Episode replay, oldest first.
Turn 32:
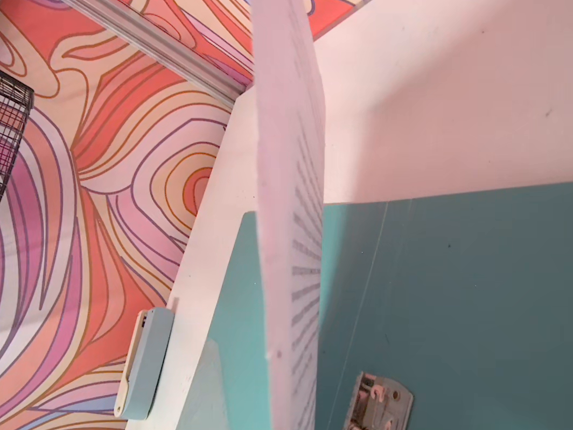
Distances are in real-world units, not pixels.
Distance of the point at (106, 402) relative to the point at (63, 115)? roughly 18.0 in
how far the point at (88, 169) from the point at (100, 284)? roughly 7.2 in
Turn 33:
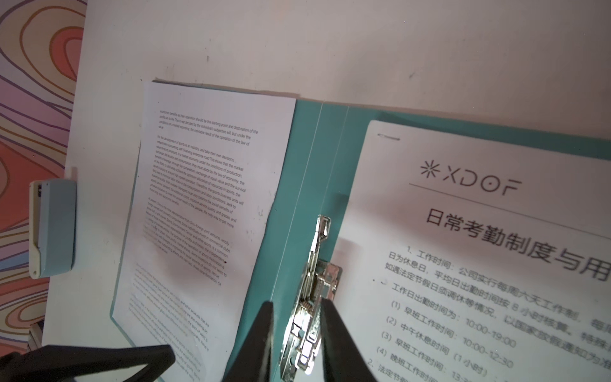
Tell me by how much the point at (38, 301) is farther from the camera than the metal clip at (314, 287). roughly 11.7 in
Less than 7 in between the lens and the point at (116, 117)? no
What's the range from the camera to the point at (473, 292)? roughly 4.6 in
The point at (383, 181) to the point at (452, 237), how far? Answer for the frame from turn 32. roughly 3.1 in
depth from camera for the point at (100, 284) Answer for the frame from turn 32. roughly 24.1 in
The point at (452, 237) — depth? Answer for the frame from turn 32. roughly 8.0 in
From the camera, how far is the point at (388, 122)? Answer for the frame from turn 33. roughly 5.5 in
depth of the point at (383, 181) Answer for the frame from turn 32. roughly 10.6 in
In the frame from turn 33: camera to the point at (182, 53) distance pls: roughly 9.5 in
